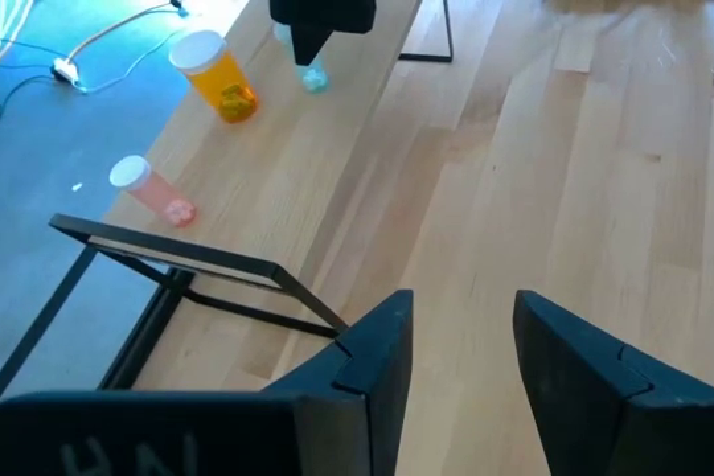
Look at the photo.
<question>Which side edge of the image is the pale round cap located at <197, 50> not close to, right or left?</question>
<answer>right</answer>
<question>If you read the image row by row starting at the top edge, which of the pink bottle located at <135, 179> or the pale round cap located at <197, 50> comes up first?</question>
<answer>the pale round cap</answer>
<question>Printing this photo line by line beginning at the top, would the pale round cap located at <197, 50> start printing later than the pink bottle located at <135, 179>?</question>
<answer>no</answer>
